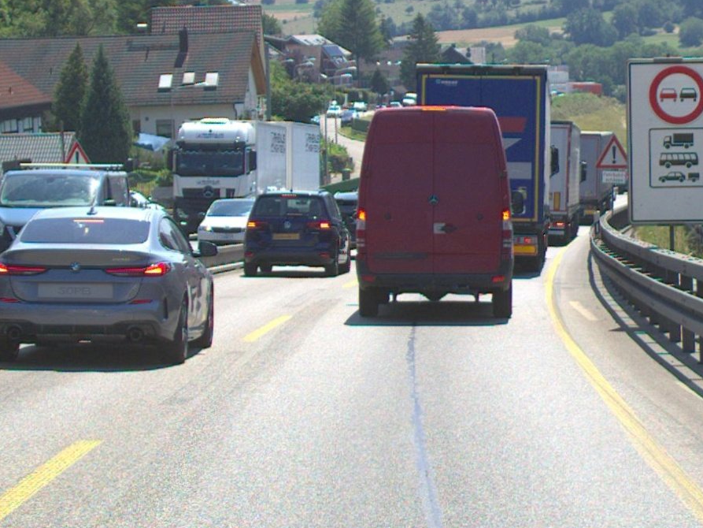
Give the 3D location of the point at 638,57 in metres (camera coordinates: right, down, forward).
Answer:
(3.48, -2.49, 32.73)

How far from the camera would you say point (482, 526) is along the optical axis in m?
12.7

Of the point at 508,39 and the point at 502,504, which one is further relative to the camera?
the point at 508,39

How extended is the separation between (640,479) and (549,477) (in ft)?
1.64

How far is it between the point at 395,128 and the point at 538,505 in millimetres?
19648

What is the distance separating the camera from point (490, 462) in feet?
51.0

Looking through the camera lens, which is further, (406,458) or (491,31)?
(491,31)

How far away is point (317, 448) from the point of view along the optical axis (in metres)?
16.2

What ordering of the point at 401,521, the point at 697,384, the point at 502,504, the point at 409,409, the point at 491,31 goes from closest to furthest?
the point at 401,521, the point at 502,504, the point at 409,409, the point at 697,384, the point at 491,31

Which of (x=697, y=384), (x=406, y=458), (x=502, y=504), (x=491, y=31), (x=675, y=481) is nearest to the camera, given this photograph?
(x=502, y=504)

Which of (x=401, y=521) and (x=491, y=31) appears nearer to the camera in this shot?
(x=401, y=521)

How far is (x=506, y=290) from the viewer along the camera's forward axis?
112ft

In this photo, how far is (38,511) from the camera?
13.1 metres

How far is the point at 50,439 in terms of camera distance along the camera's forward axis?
16822 mm

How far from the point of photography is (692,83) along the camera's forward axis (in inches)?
1285

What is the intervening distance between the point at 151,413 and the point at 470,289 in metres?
14.2

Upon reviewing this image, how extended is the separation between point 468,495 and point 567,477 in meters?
0.86

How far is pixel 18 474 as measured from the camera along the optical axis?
14.7 meters

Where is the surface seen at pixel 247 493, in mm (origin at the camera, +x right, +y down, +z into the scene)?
(-537, 1177, 13968)

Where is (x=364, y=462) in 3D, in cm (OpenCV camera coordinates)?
(7, 113, 1543)

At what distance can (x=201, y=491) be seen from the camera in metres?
14.0

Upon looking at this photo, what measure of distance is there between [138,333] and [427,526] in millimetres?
11387

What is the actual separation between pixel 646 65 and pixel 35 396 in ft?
45.5
